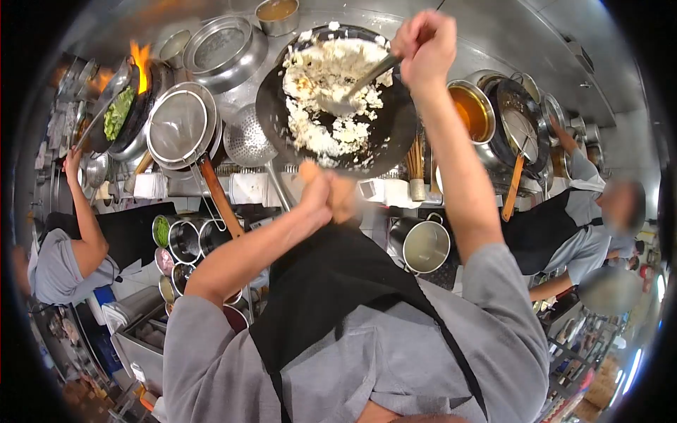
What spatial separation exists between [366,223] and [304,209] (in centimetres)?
119.9

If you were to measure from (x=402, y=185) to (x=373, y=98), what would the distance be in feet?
1.07

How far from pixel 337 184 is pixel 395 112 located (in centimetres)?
36.6

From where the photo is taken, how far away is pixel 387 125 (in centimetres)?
62.1

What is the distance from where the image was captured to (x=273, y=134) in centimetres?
49.8

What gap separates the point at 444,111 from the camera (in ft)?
0.78

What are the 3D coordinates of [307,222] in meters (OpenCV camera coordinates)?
(-0.062, 0.011, 0.371)

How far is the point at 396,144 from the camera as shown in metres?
0.57

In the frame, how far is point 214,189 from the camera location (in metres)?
0.54

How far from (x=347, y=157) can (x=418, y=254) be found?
74.9 centimetres

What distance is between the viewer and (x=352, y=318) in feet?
0.77

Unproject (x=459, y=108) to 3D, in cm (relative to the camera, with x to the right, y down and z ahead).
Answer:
(43.4, -40.4, 65.6)

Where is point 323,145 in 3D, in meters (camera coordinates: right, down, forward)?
(-0.057, -0.199, 0.586)

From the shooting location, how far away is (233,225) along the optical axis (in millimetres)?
521

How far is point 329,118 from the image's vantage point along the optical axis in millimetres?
617

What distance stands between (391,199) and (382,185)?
0.198ft

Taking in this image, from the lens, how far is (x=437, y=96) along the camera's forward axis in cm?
22.9

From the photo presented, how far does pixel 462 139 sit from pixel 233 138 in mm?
730

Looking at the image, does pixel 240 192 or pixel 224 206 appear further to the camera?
pixel 240 192
